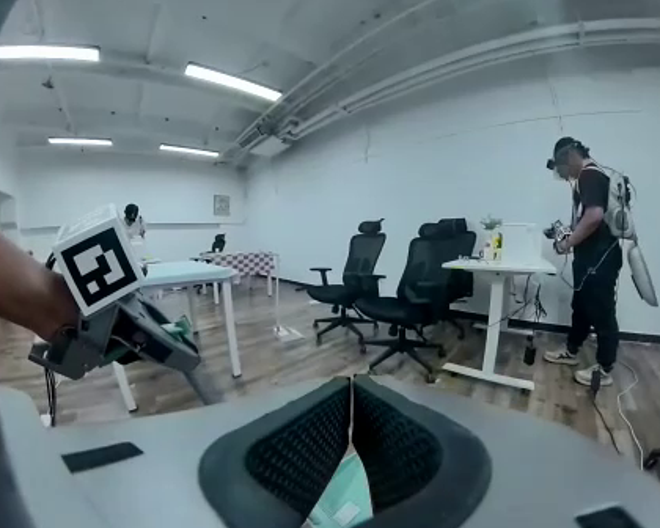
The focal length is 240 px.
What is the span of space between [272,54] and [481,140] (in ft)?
9.836

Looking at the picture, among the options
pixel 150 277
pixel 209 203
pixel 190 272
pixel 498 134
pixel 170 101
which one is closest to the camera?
pixel 150 277

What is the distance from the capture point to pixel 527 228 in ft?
3.335

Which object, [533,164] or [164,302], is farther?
[164,302]

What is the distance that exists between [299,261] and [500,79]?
163.25 inches

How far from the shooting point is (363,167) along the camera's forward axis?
10.686 ft

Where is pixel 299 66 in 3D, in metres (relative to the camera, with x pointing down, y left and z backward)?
(-2.949, 0.522, -2.943)

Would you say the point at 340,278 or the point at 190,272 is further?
the point at 340,278

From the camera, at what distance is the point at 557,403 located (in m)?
0.865

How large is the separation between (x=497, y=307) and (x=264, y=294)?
361.0 centimetres

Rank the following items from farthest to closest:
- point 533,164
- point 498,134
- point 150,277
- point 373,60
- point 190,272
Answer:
1. point 373,60
2. point 498,134
3. point 533,164
4. point 190,272
5. point 150,277

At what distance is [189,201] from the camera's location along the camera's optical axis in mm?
5205

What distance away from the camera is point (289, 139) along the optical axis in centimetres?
390.0

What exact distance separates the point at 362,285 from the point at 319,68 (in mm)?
2552

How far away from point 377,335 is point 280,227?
11.429 feet

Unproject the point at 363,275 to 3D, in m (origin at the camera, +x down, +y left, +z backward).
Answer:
(0.094, -0.267, -1.860)

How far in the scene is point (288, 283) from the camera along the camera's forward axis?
497.3 cm

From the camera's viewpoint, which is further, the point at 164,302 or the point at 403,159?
the point at 164,302

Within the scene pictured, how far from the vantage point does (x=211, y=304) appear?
11.376 feet

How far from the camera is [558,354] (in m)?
1.233

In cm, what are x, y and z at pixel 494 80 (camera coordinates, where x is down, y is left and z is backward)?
(-201.9, -174.8, -182.3)

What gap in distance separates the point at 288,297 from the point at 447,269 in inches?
106.53

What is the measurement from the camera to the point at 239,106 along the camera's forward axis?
3347mm
